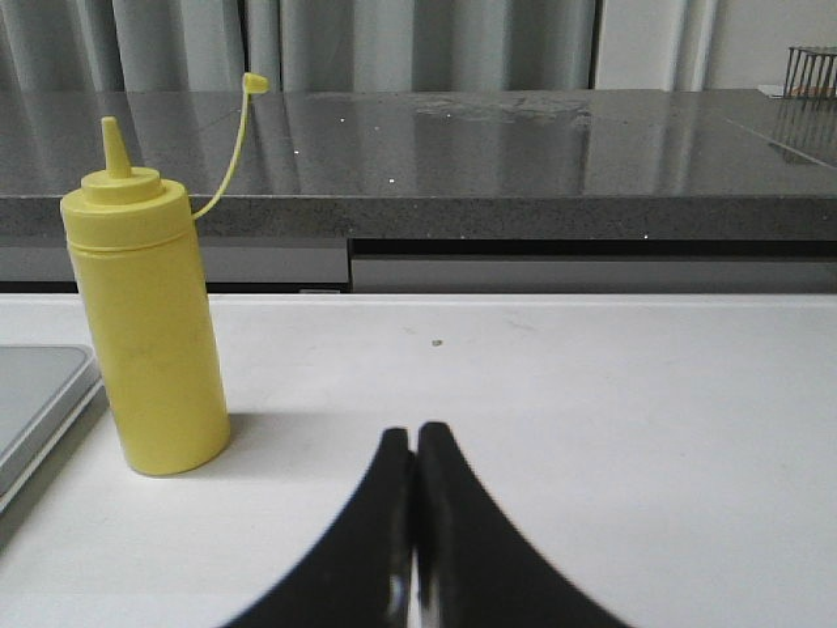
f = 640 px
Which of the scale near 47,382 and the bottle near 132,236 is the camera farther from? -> scale
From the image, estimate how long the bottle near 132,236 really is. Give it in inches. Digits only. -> 7.8
